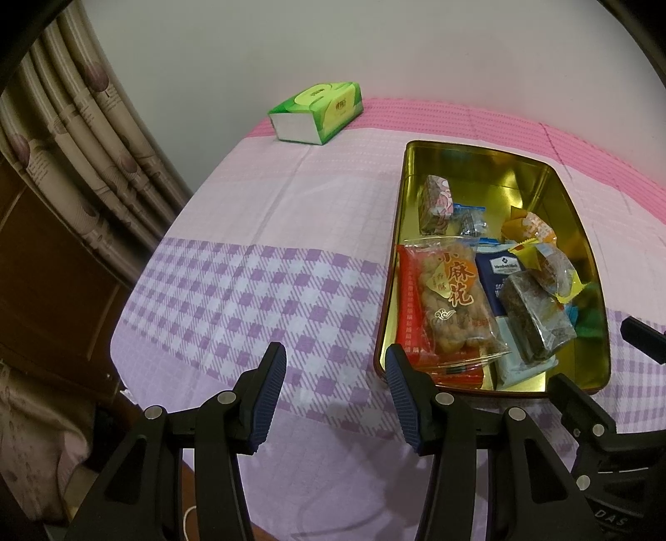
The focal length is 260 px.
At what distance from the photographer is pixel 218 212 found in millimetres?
311

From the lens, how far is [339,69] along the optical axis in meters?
0.376

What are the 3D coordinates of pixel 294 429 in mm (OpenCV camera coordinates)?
(-29, 107, 162)

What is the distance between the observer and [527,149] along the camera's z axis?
0.890 ft

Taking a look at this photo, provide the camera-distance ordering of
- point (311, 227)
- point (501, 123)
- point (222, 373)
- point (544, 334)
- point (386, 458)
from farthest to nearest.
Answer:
point (501, 123), point (311, 227), point (222, 373), point (386, 458), point (544, 334)

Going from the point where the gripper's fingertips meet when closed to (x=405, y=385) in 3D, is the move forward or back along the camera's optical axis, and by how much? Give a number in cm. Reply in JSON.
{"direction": "back", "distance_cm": 4.7}

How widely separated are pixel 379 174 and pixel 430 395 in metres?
0.264

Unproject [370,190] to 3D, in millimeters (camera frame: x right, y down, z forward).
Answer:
(40, -102, 270)

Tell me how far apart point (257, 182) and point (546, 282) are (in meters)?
0.345

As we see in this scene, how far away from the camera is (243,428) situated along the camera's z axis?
64 mm

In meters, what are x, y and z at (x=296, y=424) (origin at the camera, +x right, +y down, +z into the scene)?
(-0.027, 0.103, 0.163)

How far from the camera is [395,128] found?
339 mm

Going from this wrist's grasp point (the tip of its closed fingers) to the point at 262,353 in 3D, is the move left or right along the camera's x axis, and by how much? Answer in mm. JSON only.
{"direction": "left", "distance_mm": 58}

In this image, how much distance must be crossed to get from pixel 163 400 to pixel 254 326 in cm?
12.8

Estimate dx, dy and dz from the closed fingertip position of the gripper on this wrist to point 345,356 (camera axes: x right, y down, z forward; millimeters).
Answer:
(9, 21, 53)

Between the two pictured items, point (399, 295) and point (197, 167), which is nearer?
point (399, 295)

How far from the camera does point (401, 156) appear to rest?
0.296 metres

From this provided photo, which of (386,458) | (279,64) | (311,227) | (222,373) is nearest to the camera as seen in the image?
(386,458)

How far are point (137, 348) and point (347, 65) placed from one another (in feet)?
1.891

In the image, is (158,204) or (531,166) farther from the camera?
(158,204)

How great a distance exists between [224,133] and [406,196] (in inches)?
24.02

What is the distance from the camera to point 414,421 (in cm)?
6.9

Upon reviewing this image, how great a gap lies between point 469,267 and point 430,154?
0.159m

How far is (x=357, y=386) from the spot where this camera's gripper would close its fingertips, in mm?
59

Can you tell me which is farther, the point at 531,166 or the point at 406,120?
the point at 406,120

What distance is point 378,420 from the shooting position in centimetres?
15.7

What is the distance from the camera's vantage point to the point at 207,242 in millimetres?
283
